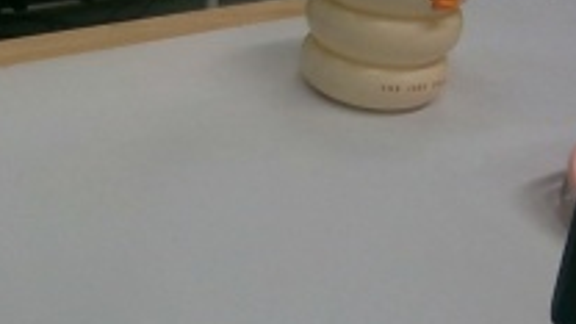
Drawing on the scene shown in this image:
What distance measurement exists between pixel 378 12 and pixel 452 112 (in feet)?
0.315

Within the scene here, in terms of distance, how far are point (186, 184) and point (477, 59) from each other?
0.299 metres

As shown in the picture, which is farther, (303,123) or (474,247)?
(303,123)

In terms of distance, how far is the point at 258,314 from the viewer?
24.8 cm

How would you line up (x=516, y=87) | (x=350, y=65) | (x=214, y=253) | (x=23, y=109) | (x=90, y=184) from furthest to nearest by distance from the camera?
(x=516, y=87) > (x=350, y=65) > (x=23, y=109) > (x=90, y=184) > (x=214, y=253)

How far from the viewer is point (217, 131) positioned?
14.51 inches

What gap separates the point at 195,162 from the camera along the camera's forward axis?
13.23 inches

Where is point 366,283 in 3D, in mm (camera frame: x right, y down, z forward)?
(34, 55, 274)

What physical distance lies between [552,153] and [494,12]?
26.4 cm

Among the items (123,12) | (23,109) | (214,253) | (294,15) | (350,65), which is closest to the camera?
(214,253)

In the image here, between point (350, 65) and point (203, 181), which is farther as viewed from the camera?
point (350, 65)

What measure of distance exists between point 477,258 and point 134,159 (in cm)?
18.5

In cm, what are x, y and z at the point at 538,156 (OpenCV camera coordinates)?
(15.1, -0.3, 39.2)

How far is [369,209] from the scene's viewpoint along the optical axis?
1.056 feet

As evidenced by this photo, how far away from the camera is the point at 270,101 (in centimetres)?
41.0

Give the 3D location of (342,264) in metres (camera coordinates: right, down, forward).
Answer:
(0.024, 0.047, 0.283)

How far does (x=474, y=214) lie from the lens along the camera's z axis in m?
0.330

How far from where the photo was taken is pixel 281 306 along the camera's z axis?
0.254 metres

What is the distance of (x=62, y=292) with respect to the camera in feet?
0.792

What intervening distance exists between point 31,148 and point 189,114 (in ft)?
0.331

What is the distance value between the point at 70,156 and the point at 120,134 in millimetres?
36

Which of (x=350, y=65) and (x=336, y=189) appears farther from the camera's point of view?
(x=350, y=65)

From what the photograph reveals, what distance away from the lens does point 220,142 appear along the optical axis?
357 millimetres
